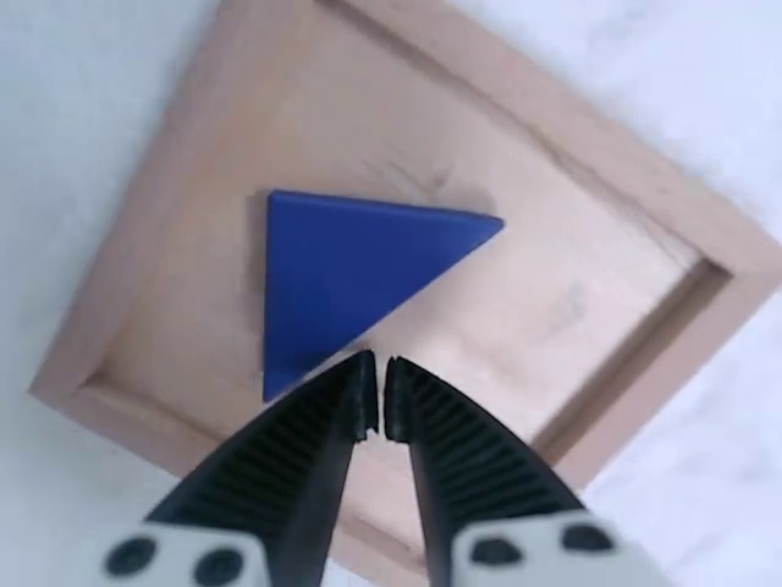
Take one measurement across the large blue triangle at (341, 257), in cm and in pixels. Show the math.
Physical size: about 3.6 cm
Opposite edges: (293, 192), (385, 316)
Size in the image = sqrt((385 - 293)^2 + (316 - 192)^2) = 154 px
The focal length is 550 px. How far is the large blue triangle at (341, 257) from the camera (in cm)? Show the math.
Distance = focal length * physical size / size in the image = 550 * 3.6 / 154 = 12.9 cm
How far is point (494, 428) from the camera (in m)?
0.102
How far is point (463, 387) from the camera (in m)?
0.146
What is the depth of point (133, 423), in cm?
14.9
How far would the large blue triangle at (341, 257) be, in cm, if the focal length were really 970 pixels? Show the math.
Distance = focal length * physical size / size in the image = 970 * 3.6 / 154 = 22.7 cm
